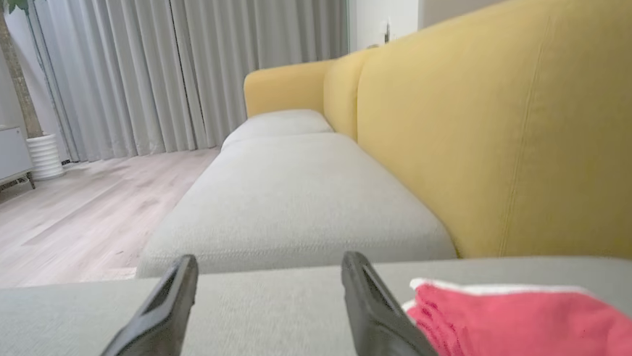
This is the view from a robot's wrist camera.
1. Roughly how far is the spot at pixel (492,337) from the spot at pixel (35,56) in the actual scene in metres? A rough figure will do. Reply in plain English.
About 4.38 m, straight-line.
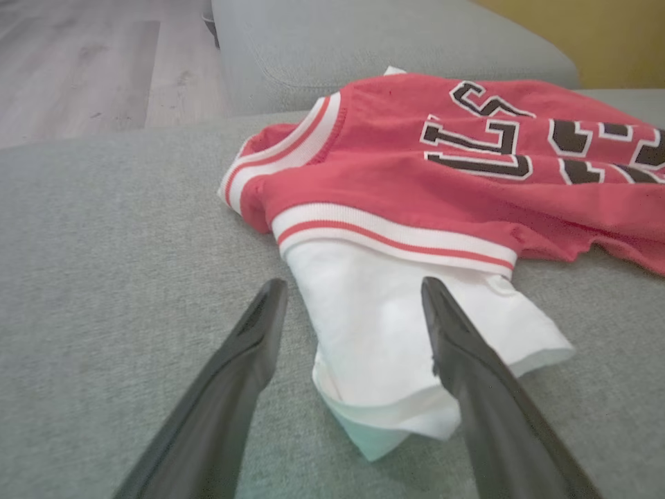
2. Roughly how far is the spot at pixel (179,116) from the spot at pixel (654,208) in the actual scene in metres? A rough figure will do. Reply in plain English.
About 1.19 m, straight-line.
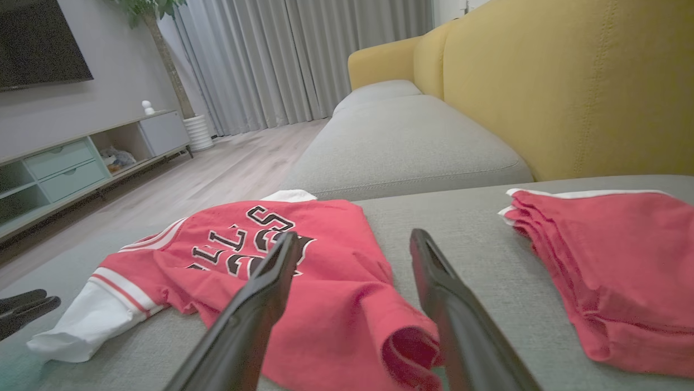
3. Roughly how far is the spot at pixel (96,349) from the spot at pixel (254,63) in the actual scene in metres? A rough figure will do. Reply in plain English.
About 3.86 m, straight-line.
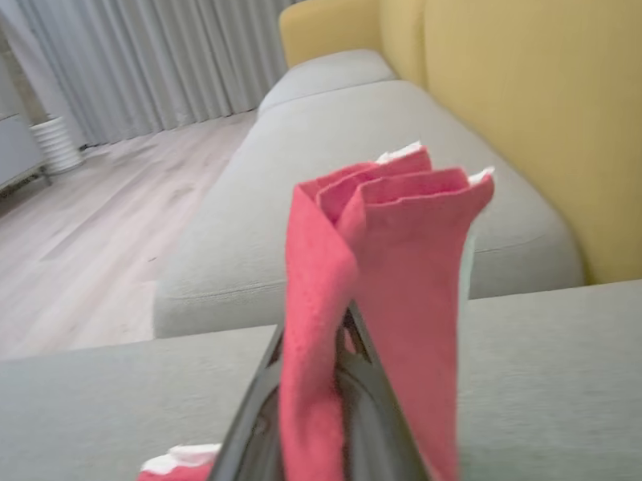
4. Roughly how far is the spot at pixel (83,416) from the spot at pixel (198,66) in the actual scene in metres? A rough figure will do. Reply in plain English.
About 3.56 m, straight-line.
